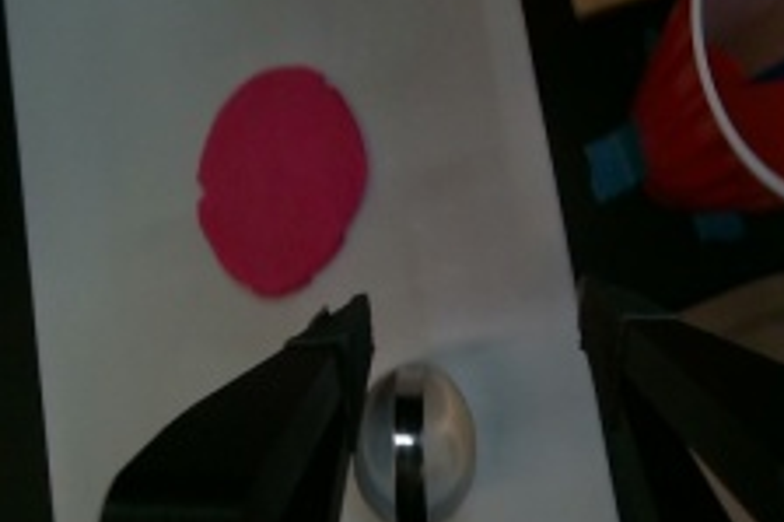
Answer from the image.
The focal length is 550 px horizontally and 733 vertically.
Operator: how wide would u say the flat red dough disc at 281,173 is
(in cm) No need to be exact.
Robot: Probably around 8 centimetres.
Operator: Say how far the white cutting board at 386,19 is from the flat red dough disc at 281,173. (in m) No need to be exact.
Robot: That's roughly 0.08 metres.
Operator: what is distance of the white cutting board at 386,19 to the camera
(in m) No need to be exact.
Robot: Roughly 0.28 metres from the viewpoint.
